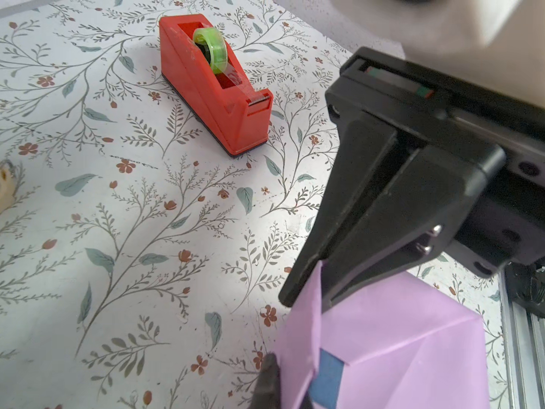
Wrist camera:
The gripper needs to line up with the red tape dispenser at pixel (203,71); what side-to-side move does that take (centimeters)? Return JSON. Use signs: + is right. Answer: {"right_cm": -8.2}
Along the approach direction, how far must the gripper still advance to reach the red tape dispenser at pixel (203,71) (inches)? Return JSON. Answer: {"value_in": 9.9}
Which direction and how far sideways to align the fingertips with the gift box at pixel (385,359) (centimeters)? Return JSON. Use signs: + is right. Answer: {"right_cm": 4.3}
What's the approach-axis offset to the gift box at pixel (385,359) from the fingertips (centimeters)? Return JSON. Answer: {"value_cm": 0.7}
